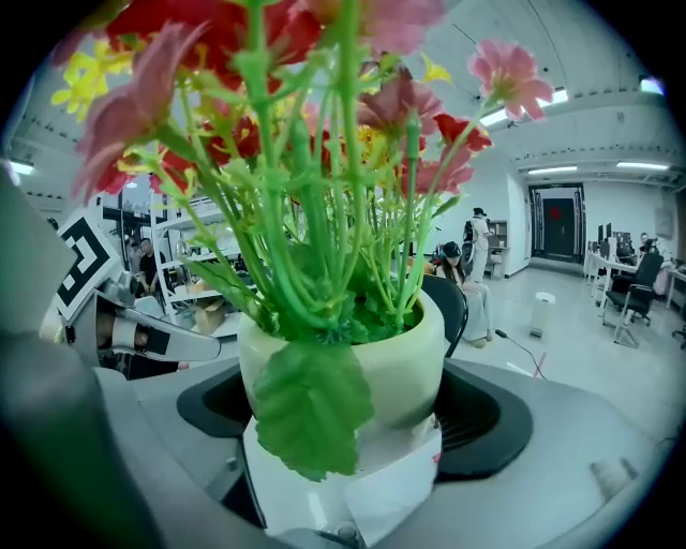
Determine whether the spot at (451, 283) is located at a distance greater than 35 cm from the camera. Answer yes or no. yes
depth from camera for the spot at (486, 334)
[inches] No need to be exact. 44 in.
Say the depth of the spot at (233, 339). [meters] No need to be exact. Depth: 1.65 m.
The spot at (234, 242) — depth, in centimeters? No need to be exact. About 144 cm from the camera.
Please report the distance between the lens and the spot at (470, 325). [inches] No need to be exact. The camera is 47 in from the spot at (470, 325).
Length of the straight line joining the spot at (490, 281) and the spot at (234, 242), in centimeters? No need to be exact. Best guess: 434 cm.
